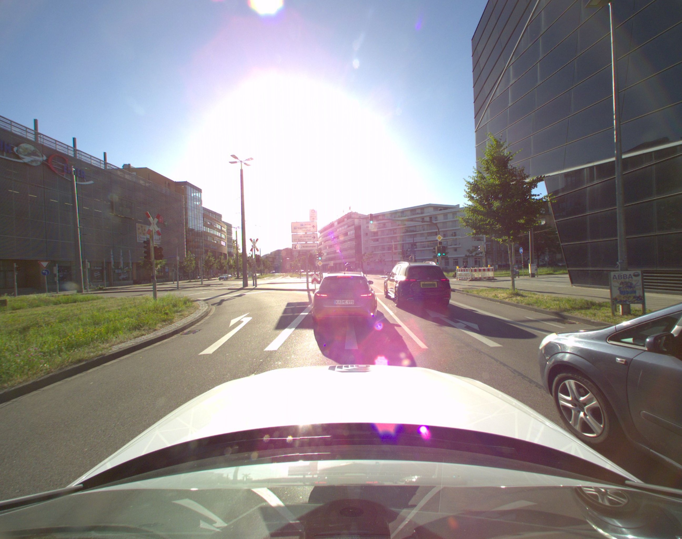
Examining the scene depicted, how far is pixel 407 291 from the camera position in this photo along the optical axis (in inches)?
367

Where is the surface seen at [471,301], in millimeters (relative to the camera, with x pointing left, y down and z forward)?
(-5529, 1439, 11185)

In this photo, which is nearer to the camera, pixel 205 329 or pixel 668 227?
pixel 205 329

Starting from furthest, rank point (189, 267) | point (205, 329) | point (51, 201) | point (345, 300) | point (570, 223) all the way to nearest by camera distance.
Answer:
1. point (189, 267)
2. point (51, 201)
3. point (570, 223)
4. point (205, 329)
5. point (345, 300)

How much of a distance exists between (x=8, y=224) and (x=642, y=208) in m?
62.5

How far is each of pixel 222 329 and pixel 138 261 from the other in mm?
64164

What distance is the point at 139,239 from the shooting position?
55411 millimetres

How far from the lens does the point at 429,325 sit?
682 cm

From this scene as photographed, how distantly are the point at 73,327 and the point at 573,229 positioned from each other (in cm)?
2100

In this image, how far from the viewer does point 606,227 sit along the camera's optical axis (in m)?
11.7

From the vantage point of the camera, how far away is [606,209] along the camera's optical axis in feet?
38.3

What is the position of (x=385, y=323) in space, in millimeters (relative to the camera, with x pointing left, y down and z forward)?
(-1115, 1529, 7076)

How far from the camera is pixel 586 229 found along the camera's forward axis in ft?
41.7

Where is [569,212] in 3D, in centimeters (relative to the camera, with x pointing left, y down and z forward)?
(-1198, -292, 1365)

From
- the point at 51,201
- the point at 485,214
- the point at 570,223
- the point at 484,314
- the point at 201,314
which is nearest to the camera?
the point at 484,314

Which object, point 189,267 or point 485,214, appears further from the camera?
point 189,267

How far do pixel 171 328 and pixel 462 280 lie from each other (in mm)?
21604

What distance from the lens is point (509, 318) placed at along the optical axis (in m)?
7.58

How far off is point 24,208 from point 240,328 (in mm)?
52810

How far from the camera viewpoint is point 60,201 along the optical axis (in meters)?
46.4

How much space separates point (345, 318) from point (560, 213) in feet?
47.9

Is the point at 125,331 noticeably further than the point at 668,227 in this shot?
No

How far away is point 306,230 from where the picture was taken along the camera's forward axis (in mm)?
19492
